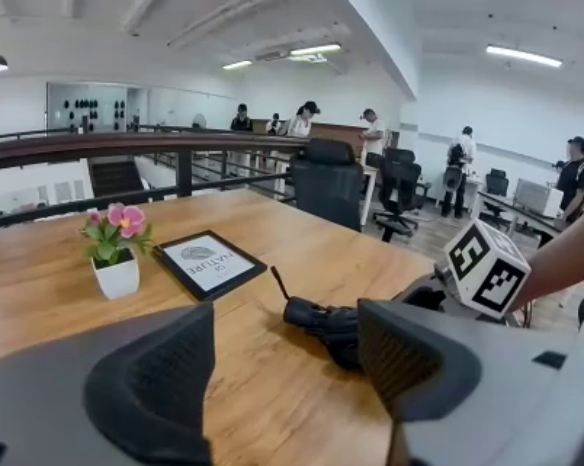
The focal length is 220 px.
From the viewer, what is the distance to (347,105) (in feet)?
14.461

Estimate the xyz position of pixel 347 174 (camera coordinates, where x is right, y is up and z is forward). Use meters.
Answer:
(0.364, 0.370, 1.354)

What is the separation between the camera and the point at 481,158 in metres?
3.257

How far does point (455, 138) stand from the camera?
344.8 centimetres

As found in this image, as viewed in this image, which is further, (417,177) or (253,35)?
(253,35)

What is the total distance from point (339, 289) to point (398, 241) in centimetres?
234.4

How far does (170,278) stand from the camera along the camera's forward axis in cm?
37.4

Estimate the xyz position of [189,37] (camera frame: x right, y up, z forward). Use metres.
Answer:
(-2.310, 4.282, 3.406)

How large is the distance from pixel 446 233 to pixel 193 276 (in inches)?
136.19

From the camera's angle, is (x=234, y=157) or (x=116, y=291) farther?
(x=234, y=157)

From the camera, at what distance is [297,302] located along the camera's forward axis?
1.034ft

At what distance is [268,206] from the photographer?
793 mm

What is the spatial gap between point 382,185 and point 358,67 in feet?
11.379

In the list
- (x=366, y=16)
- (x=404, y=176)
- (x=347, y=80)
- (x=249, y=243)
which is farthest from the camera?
(x=347, y=80)

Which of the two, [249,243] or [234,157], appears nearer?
[249,243]

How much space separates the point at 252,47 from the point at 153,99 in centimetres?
269.6

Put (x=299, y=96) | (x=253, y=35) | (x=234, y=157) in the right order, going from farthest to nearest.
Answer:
(x=299, y=96)
(x=253, y=35)
(x=234, y=157)

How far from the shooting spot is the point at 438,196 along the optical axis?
4.078 meters

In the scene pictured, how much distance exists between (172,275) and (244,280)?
5.40 inches

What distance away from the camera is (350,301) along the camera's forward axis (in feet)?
1.304

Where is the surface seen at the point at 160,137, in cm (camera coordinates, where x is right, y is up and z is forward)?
(-49.6, 34.6, 69.1)

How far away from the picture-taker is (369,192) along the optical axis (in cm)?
259.8

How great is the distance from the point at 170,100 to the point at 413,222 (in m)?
5.780
